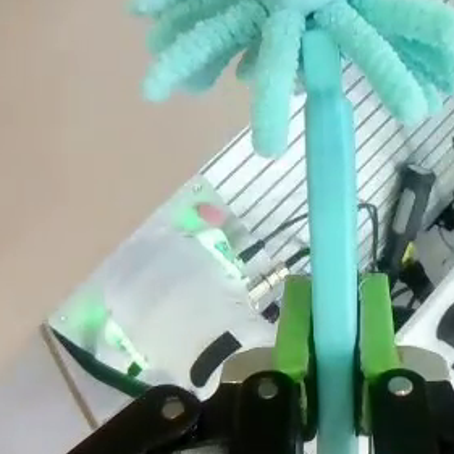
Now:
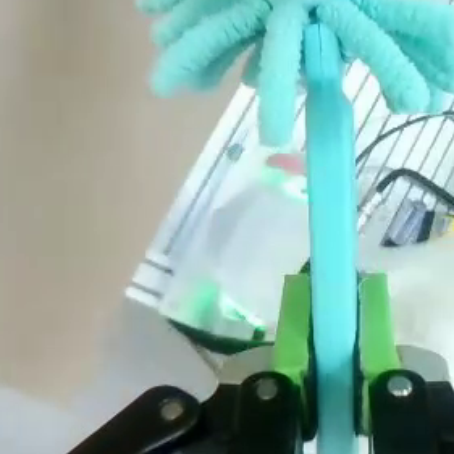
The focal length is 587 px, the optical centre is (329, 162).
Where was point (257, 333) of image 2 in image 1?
[133, 367]
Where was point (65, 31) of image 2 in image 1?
[64, 53]
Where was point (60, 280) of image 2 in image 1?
out of view
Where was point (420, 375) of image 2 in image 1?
on the gripper
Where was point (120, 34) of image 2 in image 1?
[117, 73]
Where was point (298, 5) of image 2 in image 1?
moved
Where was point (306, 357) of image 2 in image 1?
on the gripper
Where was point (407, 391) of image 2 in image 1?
on the gripper
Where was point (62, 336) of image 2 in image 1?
out of view
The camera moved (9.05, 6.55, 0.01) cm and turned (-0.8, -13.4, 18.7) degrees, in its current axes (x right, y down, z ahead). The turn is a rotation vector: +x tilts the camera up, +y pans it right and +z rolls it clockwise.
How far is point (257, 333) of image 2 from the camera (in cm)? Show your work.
Same point in image 1: (133, 367)
Lens distortion: too large to triangulate
Depth by eye: about 63.9 cm
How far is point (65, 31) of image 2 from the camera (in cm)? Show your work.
Same point in image 1: (64, 53)
Lens distortion: too large to triangulate
Depth by eye: about 40.0 cm
